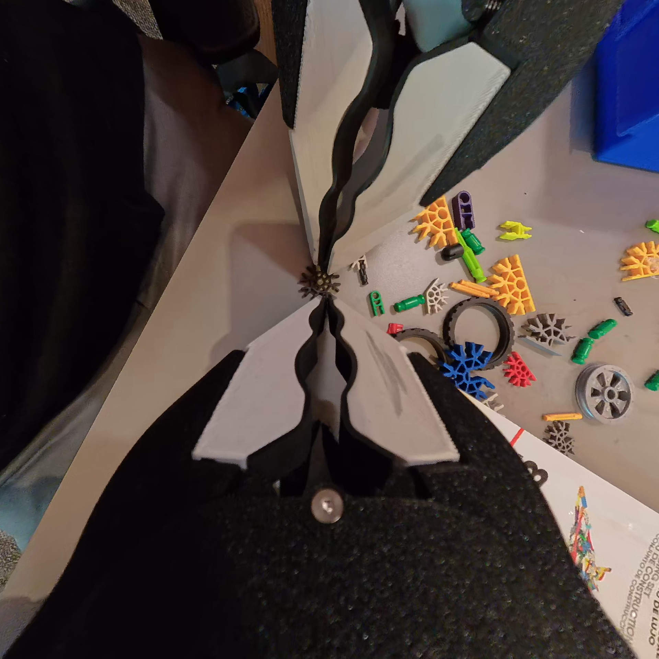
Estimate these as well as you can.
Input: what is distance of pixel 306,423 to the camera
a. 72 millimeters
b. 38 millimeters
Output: a.
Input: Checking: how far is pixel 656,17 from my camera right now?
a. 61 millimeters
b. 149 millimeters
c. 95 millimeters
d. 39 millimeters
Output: b.
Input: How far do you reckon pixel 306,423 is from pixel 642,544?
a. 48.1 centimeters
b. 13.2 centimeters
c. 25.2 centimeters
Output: c.
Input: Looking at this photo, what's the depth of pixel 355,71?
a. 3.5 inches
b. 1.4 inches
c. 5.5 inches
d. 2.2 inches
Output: a.
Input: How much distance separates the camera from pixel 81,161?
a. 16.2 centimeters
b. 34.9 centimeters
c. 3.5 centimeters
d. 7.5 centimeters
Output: a.
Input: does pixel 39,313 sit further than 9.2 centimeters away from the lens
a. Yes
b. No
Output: a.
